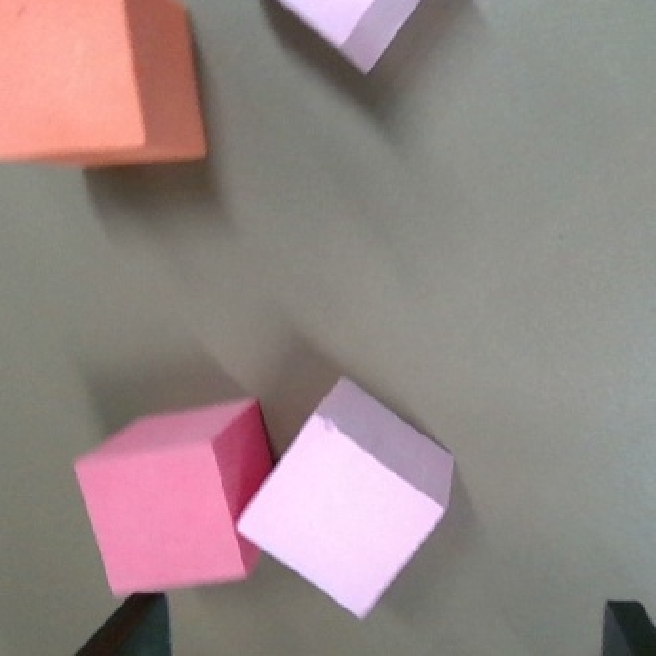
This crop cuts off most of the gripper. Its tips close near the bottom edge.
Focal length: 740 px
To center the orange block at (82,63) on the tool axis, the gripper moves 11.5 centimeters to the left and 15.8 centimeters up.
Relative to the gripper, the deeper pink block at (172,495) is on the left.
